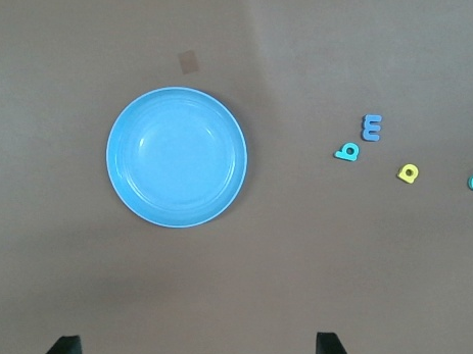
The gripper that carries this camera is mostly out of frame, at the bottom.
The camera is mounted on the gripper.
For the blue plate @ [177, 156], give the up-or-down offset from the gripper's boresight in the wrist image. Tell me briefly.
Just 7.7 cm up.
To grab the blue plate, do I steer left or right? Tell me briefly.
Should be left.
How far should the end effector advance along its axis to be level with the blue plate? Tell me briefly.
41.8 cm from the fingertips.
